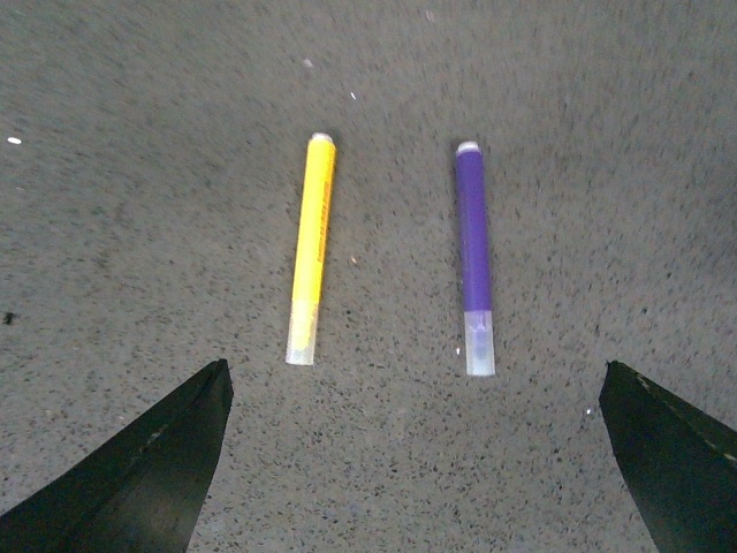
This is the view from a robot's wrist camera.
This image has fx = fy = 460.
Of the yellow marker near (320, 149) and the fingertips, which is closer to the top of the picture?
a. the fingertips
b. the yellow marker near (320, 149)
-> b
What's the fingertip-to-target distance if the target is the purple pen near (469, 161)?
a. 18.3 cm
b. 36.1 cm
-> a
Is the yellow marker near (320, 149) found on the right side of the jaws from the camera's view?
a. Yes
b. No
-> b
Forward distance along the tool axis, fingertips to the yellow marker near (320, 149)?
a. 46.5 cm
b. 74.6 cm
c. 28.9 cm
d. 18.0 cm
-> d
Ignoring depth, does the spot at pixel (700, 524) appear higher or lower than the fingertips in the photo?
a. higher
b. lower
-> b
